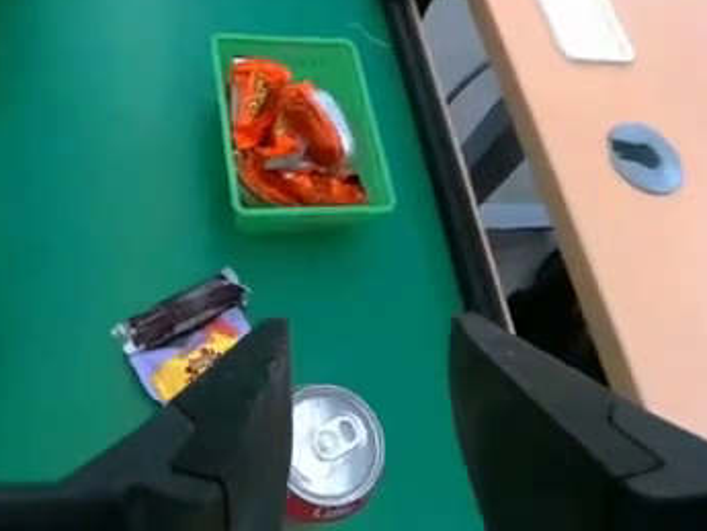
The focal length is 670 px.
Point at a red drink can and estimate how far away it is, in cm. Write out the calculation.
Position in the image: (337, 456)
Edges: (332, 519), (341, 388)
Apparent size = √((341 - 332)² + (519 - 388)²) = 131 px
True size ≈ 5.8 cm
Depth = focal length · true size / apparent size = 670 · 5.8 / 131 = 29.7 cm
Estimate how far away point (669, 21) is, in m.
0.694
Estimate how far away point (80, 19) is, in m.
0.533
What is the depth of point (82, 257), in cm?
44.3
